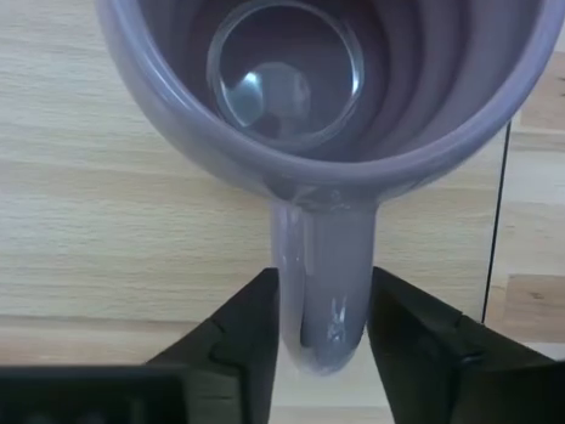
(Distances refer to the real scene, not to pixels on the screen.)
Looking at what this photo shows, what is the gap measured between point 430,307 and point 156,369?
58 millimetres

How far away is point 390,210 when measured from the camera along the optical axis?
0.180 m

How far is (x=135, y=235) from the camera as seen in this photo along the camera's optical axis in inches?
6.67

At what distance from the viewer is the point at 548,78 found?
0.744 feet

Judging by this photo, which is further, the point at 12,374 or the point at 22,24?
the point at 22,24

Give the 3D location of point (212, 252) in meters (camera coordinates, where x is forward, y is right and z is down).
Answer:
(0.173, -0.031, 0.018)

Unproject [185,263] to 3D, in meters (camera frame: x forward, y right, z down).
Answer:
(0.173, -0.043, 0.022)

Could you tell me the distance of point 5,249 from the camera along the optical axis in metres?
0.163

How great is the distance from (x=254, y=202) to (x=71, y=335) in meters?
0.130

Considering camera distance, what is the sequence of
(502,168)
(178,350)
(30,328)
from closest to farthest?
(178,350) < (502,168) < (30,328)

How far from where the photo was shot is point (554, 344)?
0.810 ft

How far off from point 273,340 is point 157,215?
99 millimetres

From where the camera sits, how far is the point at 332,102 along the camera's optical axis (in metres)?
0.175

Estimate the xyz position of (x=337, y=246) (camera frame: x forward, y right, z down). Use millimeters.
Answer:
(88, 12, 8)

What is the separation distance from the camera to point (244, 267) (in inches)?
6.91

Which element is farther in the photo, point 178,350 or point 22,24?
point 22,24

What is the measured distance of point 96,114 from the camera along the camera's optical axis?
6.43 inches

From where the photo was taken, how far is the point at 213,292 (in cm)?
17.5

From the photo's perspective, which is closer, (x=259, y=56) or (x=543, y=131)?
(x=259, y=56)

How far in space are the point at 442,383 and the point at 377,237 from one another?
0.394ft

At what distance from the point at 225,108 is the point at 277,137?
26 mm

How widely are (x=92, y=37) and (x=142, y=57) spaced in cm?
11.9

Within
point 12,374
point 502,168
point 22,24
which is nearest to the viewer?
point 12,374
